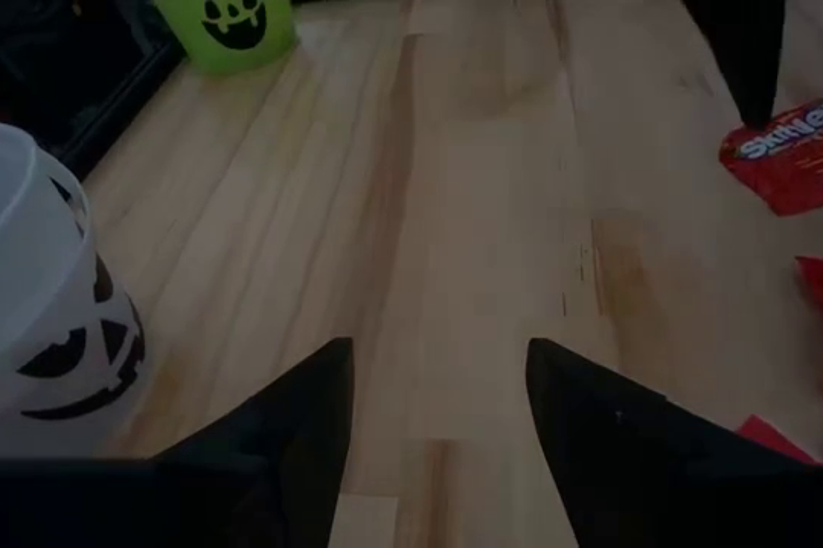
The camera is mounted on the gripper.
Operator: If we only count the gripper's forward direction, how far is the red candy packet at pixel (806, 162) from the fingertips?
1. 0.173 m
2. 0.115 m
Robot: 1
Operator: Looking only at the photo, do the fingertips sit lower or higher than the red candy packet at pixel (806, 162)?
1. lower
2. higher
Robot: 1
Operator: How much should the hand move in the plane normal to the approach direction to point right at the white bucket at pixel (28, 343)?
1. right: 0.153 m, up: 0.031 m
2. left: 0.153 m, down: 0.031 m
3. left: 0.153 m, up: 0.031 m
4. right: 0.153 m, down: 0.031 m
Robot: 2
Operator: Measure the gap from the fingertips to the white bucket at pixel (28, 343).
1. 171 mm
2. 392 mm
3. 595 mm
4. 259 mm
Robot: 1
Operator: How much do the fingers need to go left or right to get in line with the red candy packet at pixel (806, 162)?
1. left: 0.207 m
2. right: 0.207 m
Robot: 2
